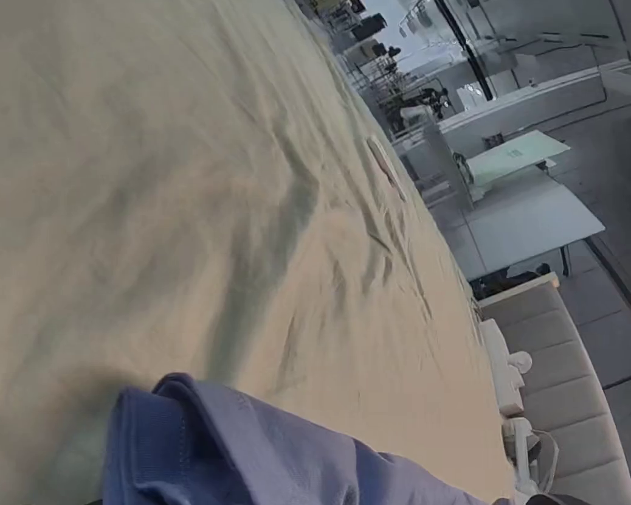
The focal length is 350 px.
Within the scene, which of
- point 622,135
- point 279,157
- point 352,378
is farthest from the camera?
point 622,135

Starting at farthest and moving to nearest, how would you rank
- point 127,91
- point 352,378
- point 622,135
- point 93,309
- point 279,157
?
point 622,135
point 279,157
point 352,378
point 127,91
point 93,309

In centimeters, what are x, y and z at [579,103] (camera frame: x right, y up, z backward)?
(455.9, 306.2, -479.2)

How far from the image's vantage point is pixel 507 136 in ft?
17.803

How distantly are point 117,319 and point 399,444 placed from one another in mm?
209

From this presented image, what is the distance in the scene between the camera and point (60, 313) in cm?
8.1

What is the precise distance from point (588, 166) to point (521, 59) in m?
2.557

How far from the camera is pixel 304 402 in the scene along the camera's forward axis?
0.152 m

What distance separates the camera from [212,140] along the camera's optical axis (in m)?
0.192

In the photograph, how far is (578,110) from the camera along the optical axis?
16.023ft

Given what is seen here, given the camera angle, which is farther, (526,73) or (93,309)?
(526,73)

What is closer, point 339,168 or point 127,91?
point 127,91

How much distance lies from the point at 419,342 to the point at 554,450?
741 millimetres

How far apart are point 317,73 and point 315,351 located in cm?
52.2

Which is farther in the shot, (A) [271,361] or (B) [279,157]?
(B) [279,157]

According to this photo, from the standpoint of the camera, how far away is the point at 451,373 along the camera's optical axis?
1.491ft

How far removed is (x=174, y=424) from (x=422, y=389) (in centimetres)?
28.6

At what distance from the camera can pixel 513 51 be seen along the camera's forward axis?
5.660m

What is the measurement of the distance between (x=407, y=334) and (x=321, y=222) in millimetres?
154

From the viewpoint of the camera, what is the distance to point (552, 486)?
675 millimetres

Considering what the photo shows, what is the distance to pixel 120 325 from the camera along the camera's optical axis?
0.096 metres

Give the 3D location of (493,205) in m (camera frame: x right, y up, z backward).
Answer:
(2.074, 0.638, -3.754)

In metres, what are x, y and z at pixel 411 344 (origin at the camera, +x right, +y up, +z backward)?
(0.099, -0.093, -0.339)
